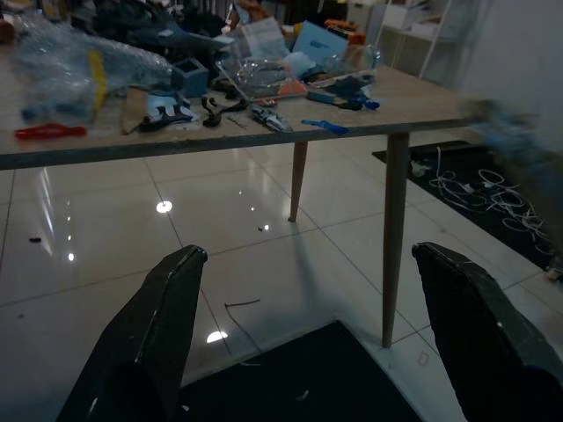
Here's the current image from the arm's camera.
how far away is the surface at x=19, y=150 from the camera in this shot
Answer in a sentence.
I'd estimate 367 millimetres.
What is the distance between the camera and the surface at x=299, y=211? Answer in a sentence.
It's about 1677 millimetres away.
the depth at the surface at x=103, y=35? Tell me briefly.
539 millimetres or so.
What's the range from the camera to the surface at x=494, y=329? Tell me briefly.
Maybe 72 millimetres.
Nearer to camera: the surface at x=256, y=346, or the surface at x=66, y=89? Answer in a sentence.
It looks like the surface at x=66, y=89 is nearer.
